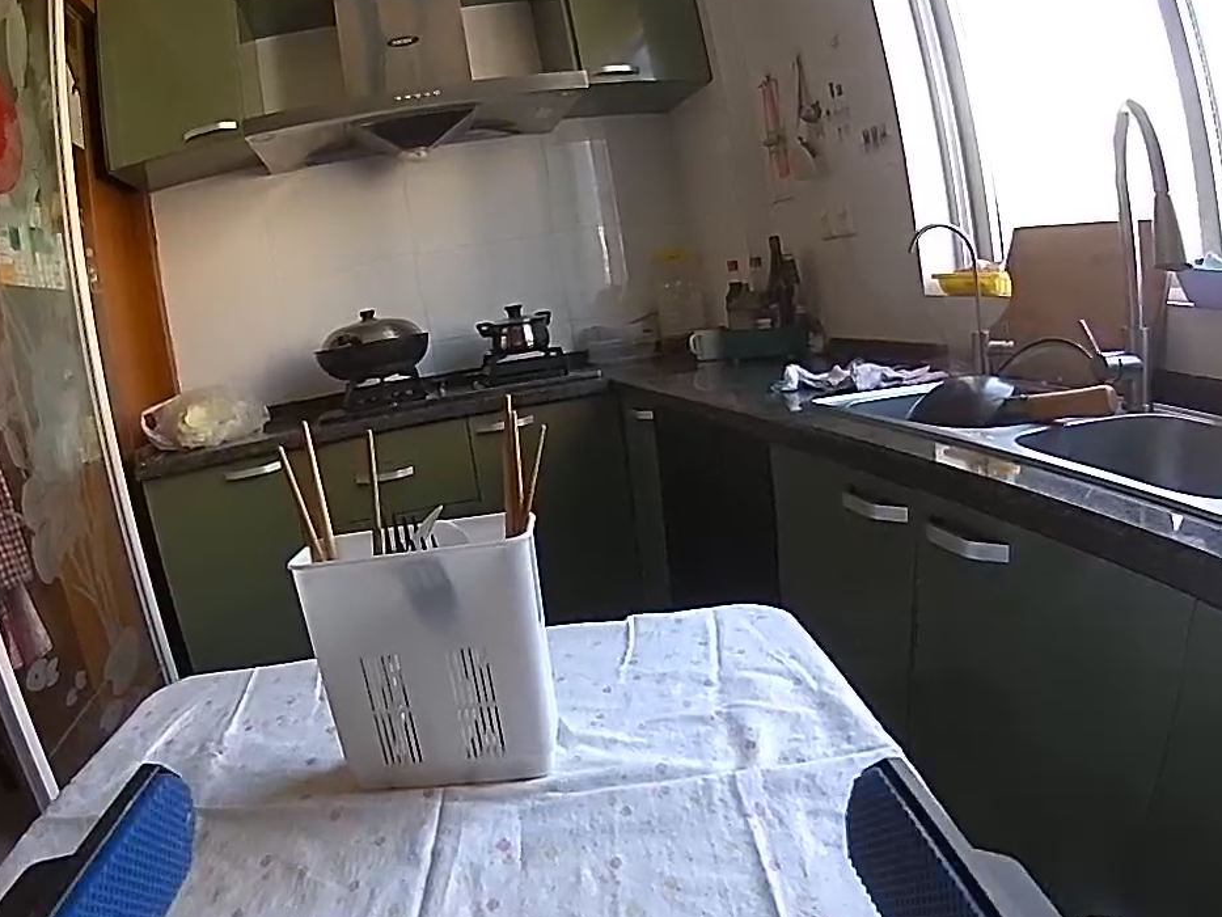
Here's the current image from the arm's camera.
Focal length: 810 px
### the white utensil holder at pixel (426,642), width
5.5 inches

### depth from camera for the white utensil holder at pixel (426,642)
18.4 inches

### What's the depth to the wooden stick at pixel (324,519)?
20.1 inches

